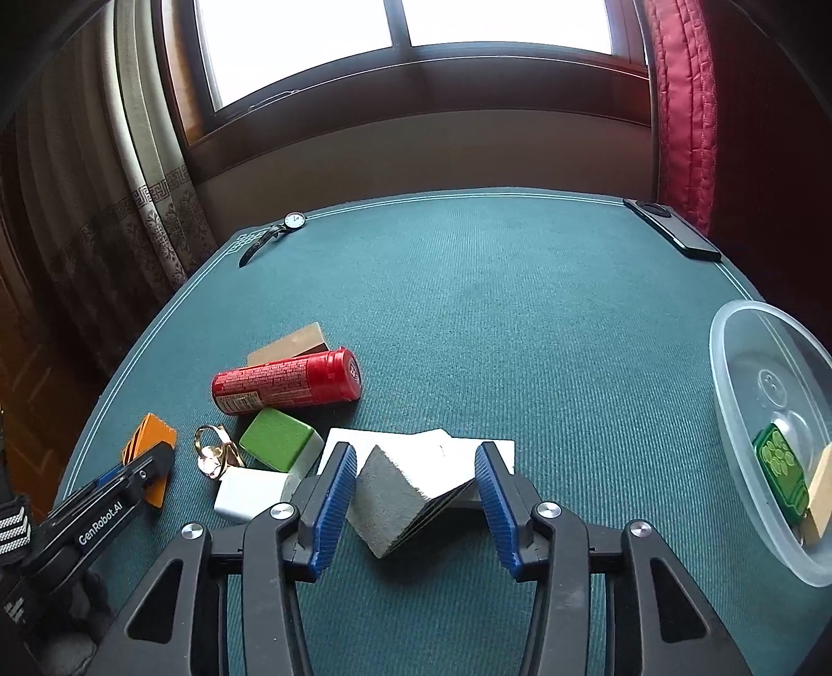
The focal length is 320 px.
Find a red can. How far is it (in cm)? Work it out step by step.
Pixel: (325, 376)
Endpoints: (281, 359), (290, 407)
Span in the image = √((290 - 281)² + (407 - 359)²) = 49 px
Physical span ≈ 2.6 cm
Distance from the camera = focal length · physical span / span in the image = 320 · 2.6 / 49 = 17.0 cm
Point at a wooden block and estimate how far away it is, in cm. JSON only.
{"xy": [307, 341], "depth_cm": 20.6}
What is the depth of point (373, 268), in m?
0.28
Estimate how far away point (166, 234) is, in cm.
54.2
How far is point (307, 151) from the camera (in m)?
0.52
